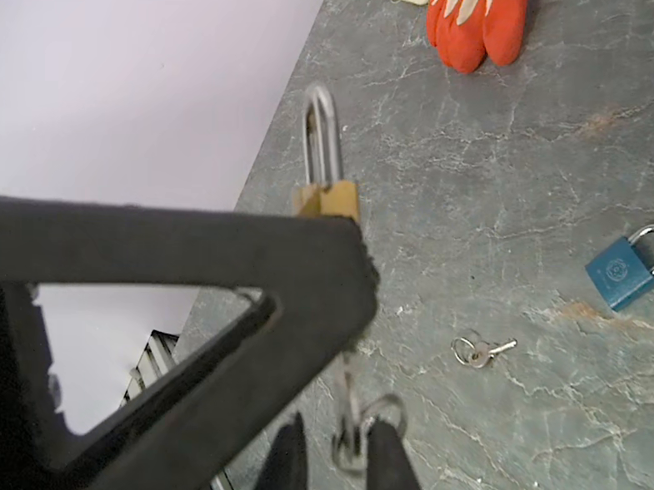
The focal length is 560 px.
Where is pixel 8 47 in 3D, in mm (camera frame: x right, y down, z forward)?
(-328, -192, 557)

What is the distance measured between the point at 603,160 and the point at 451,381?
14.8cm

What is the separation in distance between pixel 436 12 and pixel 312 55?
227 mm

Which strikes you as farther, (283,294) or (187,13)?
(187,13)

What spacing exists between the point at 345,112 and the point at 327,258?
1.508ft

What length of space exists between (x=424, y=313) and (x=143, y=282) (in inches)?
12.51

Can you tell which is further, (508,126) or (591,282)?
(508,126)

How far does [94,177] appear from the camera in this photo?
2.048ft

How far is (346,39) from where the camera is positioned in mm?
567

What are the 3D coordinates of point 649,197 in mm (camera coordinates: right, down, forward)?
(161, -24, 279)

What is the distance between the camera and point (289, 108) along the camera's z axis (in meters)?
0.63

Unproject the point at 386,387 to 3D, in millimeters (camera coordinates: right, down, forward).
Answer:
(40, 84, 392)

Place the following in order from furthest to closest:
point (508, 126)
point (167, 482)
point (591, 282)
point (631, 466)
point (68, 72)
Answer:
point (68, 72) > point (508, 126) > point (591, 282) > point (631, 466) > point (167, 482)

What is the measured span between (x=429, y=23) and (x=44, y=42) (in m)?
0.41

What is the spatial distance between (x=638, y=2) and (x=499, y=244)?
0.509 ft

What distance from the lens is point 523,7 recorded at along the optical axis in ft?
1.18

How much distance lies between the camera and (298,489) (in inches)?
3.46

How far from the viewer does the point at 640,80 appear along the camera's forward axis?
29.6 centimetres

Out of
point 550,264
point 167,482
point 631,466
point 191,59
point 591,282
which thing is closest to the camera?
point 167,482

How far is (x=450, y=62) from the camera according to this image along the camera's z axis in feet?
1.35

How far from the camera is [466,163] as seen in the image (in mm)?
385

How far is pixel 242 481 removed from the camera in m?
0.50
